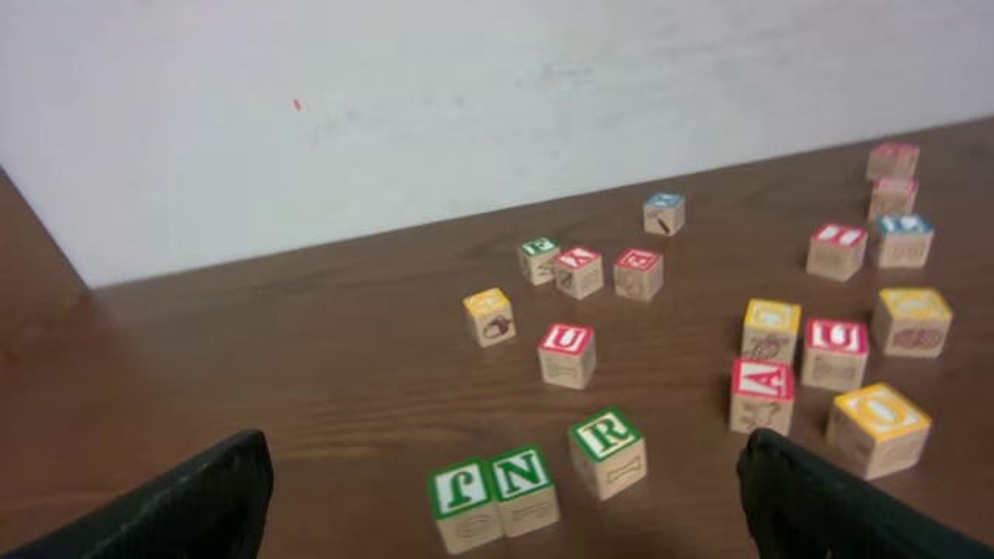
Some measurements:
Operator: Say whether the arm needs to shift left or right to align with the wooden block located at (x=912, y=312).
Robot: right
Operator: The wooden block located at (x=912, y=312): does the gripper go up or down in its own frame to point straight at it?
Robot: down
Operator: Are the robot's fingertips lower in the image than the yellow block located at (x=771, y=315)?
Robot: yes
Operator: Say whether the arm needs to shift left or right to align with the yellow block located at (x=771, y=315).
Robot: right
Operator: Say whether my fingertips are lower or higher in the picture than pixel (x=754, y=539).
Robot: higher
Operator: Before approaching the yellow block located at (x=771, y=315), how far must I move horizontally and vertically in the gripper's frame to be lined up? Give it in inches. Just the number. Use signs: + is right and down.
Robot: (6.8, 3.6)
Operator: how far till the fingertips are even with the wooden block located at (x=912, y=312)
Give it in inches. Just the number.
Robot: 7.6
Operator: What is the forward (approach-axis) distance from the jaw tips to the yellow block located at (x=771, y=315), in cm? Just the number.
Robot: 20.9
